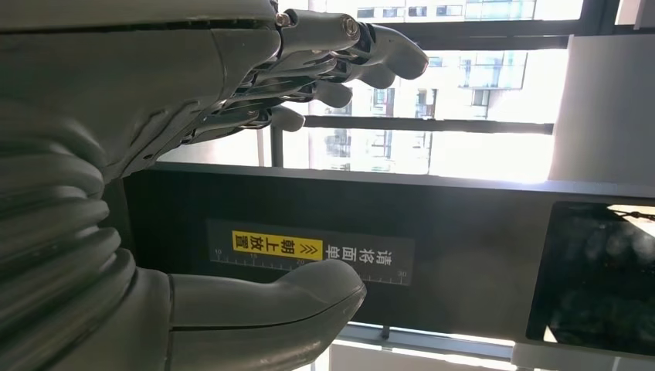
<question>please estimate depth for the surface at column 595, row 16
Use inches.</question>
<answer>63.9</answer>
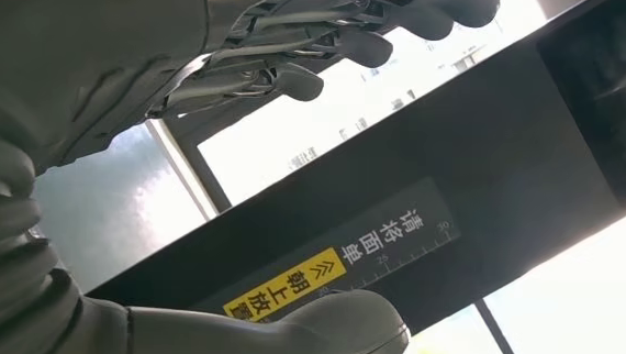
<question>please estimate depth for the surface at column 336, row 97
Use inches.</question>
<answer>85.1</answer>
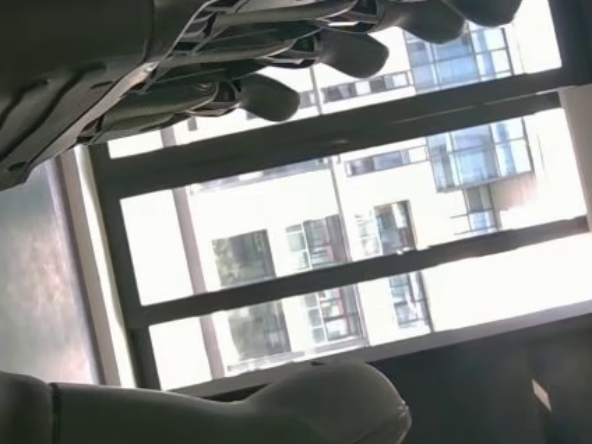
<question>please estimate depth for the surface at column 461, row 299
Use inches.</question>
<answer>82.0</answer>
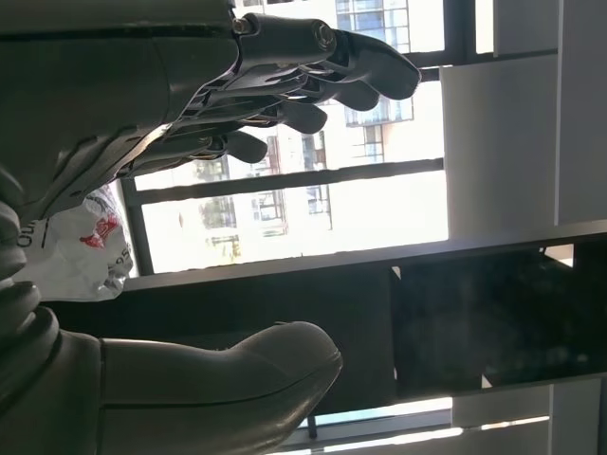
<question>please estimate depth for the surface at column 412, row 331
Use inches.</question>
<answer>13.8</answer>
